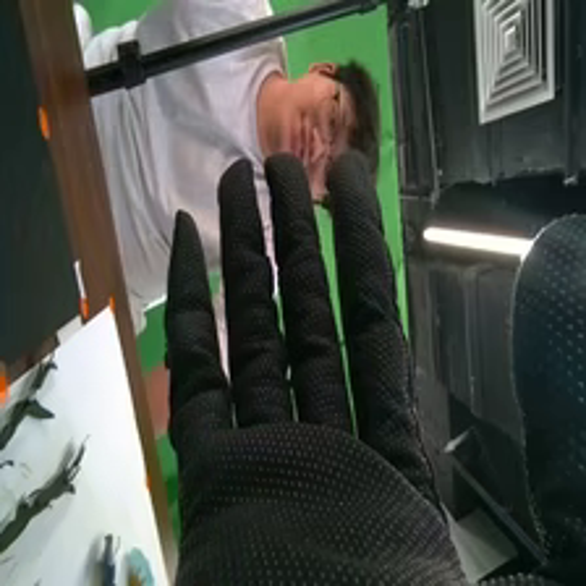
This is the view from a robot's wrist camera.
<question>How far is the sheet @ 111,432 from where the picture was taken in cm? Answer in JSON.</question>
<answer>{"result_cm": 34.3}</answer>
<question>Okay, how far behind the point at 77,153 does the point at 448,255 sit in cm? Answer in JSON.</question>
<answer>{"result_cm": 194.0}</answer>
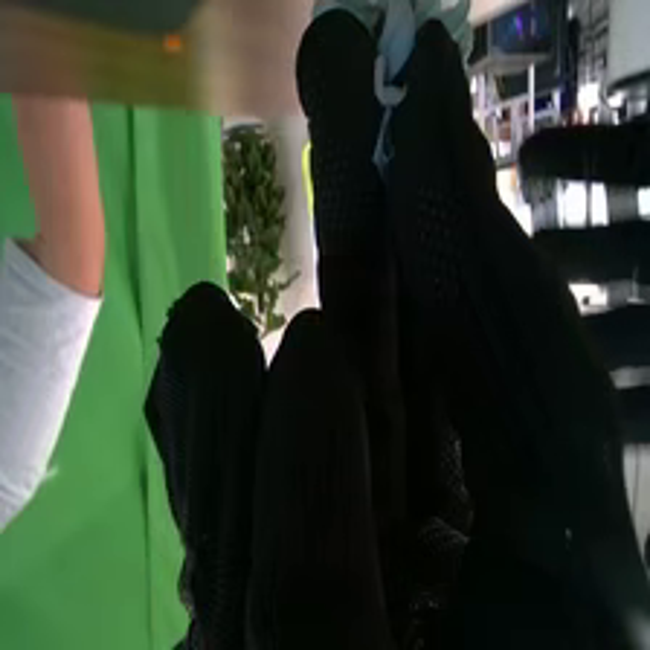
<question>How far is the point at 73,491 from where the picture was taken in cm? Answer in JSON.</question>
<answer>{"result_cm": 89.0}</answer>
